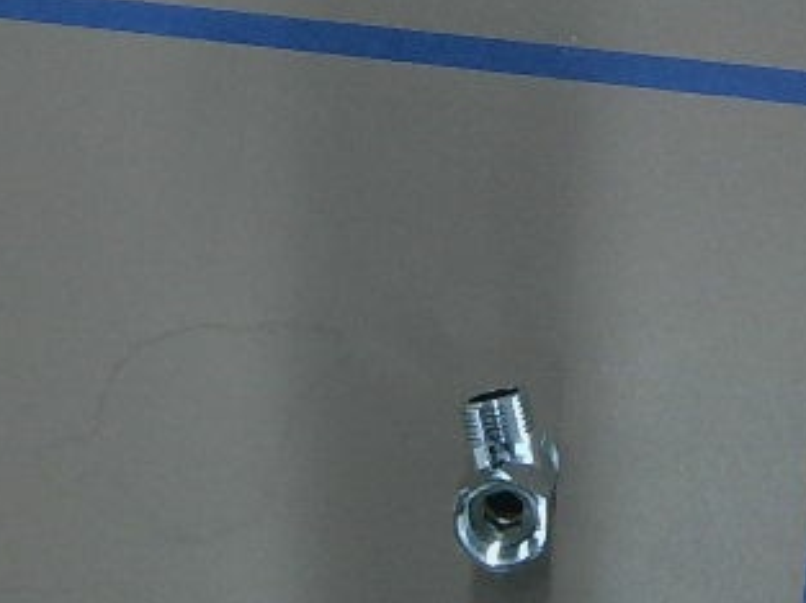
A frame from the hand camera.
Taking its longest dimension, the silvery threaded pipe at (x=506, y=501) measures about 4.8 cm.
